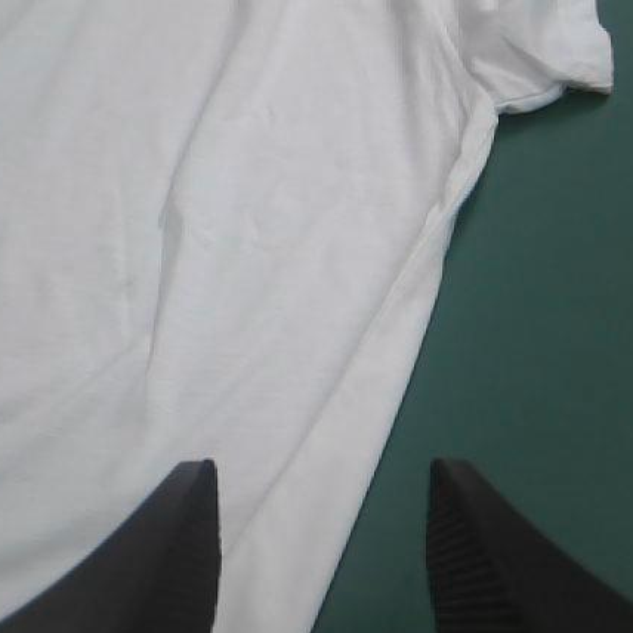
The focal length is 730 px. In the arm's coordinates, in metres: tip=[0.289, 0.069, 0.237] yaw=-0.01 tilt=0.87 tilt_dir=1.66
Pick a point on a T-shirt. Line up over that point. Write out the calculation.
T-shirt: at (59, 222)
Spot straight below the gripper: (355, 623)
Offset right in the picture ≈ -0.139 m
Offset up in the picture ≈ 0.178 m
Picture right, in the arm's axes = (cos(yaw), sin(yaw)) = (cos(-0.01), sin(-0.01)) = (1.000, -0.010)
Picture up, in the arm's axes = (-sin(yaw), cos(yaw)) = (0.010, 1.000)
Move = offset right × picture right + offset up × picture up = -0.139 × (1.000, -0.010) + 0.178 × (0.010, 1.000) = (-0.137, 0.179) m
Goal = tip + move = (0.289, 0.069) + (-0.137, 0.179) = (0.152, 0.248) m
Distance to move = √((-0.137)² + 0.179²) = 0.225 m
Lined up before the move (within 0.02 m)? 0.225 ≥ 0.02, so no
